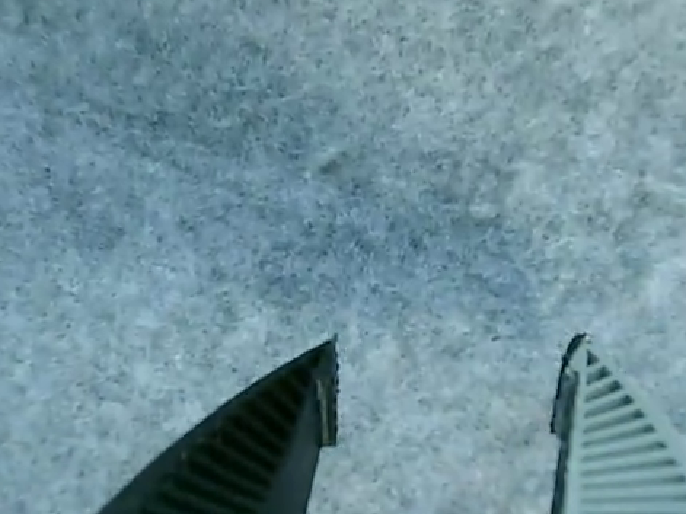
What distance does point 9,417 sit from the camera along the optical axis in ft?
0.47

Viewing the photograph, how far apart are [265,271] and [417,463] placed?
0.168 ft

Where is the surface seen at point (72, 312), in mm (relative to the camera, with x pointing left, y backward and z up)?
(58, -143, -12)

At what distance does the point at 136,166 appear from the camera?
142 mm

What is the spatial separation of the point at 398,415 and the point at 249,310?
38mm

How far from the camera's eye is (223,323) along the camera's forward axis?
0.455ft

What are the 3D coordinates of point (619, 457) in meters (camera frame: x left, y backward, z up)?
(-0.039, -0.091, -0.028)

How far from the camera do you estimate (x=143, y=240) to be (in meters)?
0.14

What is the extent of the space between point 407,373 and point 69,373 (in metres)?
0.07

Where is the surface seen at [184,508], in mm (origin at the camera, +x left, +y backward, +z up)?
(21, -87, -33)

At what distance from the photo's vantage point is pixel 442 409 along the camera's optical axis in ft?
0.44

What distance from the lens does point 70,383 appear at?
143mm

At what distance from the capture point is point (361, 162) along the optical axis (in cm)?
13.8

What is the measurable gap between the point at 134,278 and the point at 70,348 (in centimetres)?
2.0

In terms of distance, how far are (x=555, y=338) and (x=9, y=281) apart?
0.12m

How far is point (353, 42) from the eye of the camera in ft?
0.44

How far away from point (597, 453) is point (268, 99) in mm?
92

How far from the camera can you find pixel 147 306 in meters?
0.14
